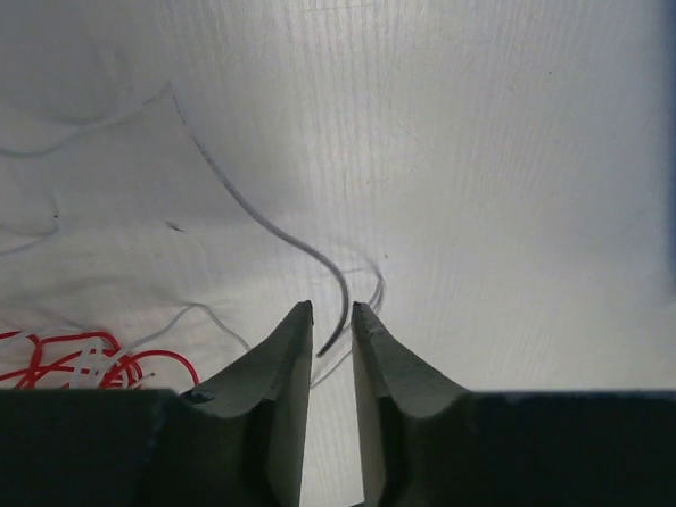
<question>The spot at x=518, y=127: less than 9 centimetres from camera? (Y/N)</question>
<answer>N</answer>
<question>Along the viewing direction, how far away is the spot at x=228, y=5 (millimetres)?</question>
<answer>125 millimetres</answer>
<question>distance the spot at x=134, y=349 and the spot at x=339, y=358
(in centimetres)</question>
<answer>9.7 centimetres</answer>
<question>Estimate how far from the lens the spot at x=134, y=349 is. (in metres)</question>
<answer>0.187 metres</answer>
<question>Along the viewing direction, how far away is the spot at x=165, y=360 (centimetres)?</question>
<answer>19.6 centimetres</answer>
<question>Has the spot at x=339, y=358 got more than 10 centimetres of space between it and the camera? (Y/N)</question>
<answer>Y</answer>
